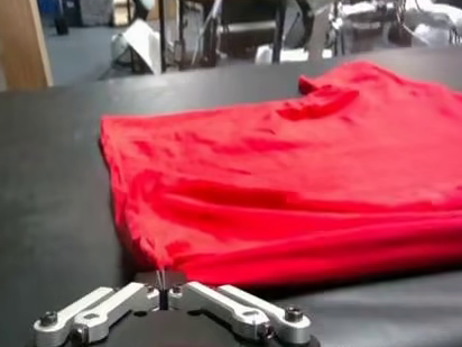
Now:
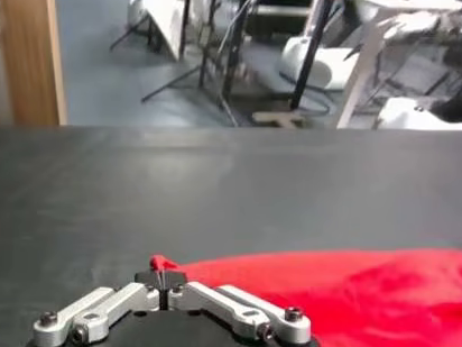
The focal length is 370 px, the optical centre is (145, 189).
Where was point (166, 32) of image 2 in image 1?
[146, 57]
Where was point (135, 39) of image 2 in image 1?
[119, 70]
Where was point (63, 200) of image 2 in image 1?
[55, 114]
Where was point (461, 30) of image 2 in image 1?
[387, 7]
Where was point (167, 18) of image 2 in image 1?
[145, 45]
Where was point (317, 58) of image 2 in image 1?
[284, 58]
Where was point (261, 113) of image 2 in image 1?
hidden
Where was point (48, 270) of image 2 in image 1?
[48, 138]
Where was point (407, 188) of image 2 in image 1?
[292, 83]
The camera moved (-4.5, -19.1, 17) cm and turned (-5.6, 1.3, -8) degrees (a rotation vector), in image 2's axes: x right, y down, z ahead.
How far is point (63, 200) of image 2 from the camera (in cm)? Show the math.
In image 1: (55, 114)
Lens distortion: small
Without the rotation = (55, 114) rotated by (5.6, -1.3, 8) degrees = (58, 62)
Parallax in y = 62 - 200 = -138 px
Pixels from centre = 62 - 189 = -127 px
Depth = (focal length × move down - pixels from centre × move ahead) / parallax = (370 × (-19.1) - (-127) × 17) / (-138) = (-7067 - (-2159)) / (-138) = -4908 / (-138) = 35.6 cm
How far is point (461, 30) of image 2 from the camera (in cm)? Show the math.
In image 1: (387, 7)
Lens distortion: small
Without the rotation = (387, 7) rotated by (5.6, -1.3, 8) degrees = (413, 0)
Parallax in x = 413 - 461 = -48 px
Pixels from centre = 413 - 145 = 268 px
Depth = (focal length × move right - pixels from centre × move ahead) / parallax = (370 × (-4.5) - 268 × 17) / (-48) = (-1665 - 4556) / (-48) = -6221 / (-48) = 129.6 cm
